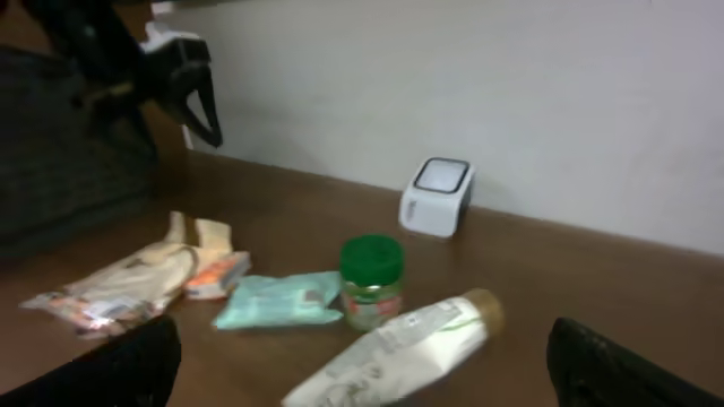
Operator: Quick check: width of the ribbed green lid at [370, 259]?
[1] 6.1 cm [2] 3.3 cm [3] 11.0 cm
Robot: 1
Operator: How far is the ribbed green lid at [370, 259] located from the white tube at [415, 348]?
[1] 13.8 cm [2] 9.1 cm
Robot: 2
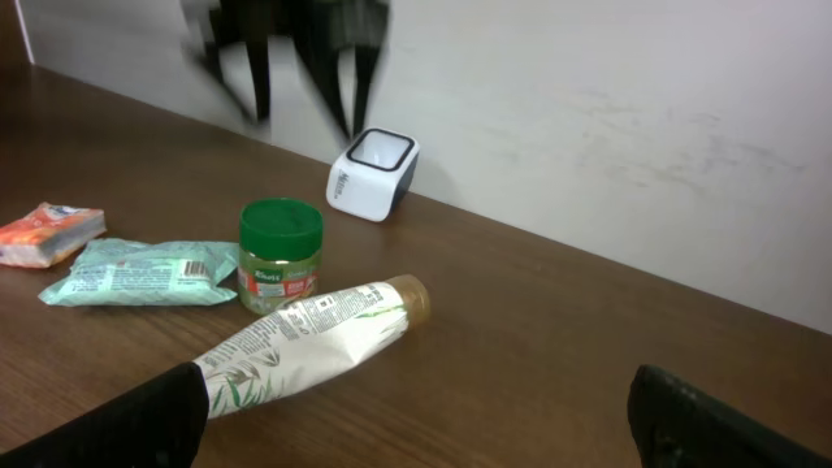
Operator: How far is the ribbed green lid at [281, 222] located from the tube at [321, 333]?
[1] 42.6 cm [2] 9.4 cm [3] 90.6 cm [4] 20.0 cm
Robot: 2
